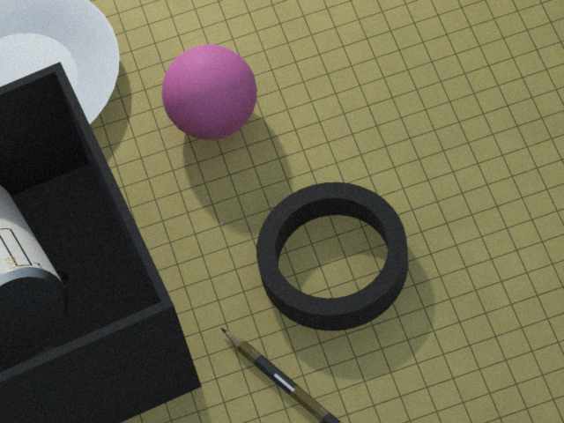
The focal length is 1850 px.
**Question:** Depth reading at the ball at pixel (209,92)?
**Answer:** 1.26 m

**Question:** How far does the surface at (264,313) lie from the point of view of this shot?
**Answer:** 1.24 m

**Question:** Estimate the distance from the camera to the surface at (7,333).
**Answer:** 1.17 m

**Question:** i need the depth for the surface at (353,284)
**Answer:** 1.24 m

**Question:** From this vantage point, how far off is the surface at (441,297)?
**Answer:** 1.23 m

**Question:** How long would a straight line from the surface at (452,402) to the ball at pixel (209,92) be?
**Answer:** 0.27 m

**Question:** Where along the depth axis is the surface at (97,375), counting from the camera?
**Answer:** 1.14 m

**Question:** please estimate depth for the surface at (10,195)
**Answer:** 1.30 m

